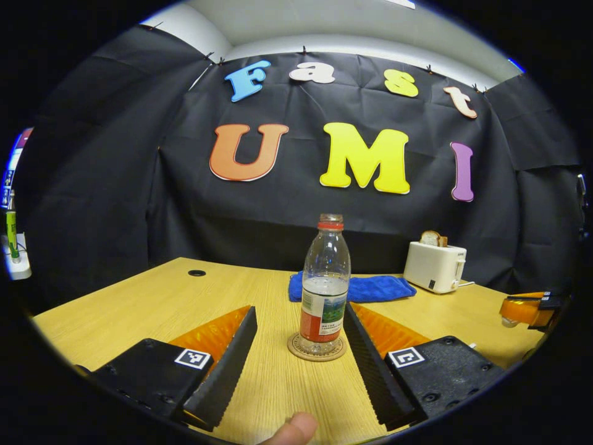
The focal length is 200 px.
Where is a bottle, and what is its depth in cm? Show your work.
Location: (327, 261)
Edge pixels: (302, 282), (348, 285)
Apparent span = √((348 − 302)² + (285 − 282)²) = 46 px
Real span ≈ 5.0 cm
Distance from the camera = focal length × real span ÷ apparent span = 200 × 5.0 ÷ 46 = 21.7 cm
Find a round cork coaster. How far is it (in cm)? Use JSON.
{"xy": [338, 351], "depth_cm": 21.6}
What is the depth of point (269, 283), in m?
0.49
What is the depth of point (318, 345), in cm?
20.8
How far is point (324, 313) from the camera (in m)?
0.20
